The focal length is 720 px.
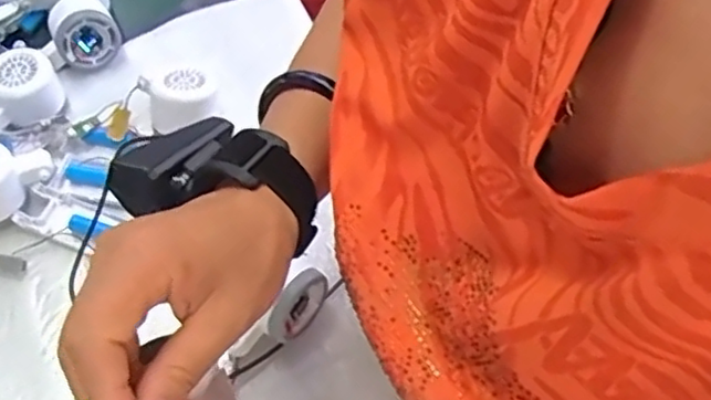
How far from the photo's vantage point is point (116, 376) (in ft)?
0.848

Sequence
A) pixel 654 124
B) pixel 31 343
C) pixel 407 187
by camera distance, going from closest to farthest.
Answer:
pixel 654 124 → pixel 407 187 → pixel 31 343

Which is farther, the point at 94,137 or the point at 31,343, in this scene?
the point at 94,137

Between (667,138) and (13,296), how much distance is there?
1.667ft

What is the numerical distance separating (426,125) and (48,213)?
0.410m

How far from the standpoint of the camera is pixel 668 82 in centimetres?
20.0

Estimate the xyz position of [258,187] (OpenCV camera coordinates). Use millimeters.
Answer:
(-44, -6, 324)

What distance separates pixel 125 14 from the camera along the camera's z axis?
28.39 inches

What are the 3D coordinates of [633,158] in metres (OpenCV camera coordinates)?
(0.081, -0.012, 0.217)

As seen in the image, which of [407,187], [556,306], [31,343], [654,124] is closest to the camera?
[654,124]

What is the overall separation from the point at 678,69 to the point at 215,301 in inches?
7.27

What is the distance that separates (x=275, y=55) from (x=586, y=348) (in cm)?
61.2

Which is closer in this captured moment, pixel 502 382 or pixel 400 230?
pixel 502 382

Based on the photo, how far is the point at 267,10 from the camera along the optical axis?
75.0 centimetres

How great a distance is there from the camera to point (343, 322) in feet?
1.840

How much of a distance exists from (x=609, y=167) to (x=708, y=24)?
55 mm

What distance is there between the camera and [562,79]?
20.6 centimetres

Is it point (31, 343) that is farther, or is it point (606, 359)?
point (31, 343)

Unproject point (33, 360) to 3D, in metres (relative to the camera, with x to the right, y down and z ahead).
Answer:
(-0.244, 0.121, 0.537)

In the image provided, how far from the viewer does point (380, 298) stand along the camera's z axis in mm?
294

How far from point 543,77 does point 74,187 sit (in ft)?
1.569

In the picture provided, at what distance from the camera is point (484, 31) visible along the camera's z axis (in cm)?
24.3

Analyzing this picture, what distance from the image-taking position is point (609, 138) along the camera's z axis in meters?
0.224
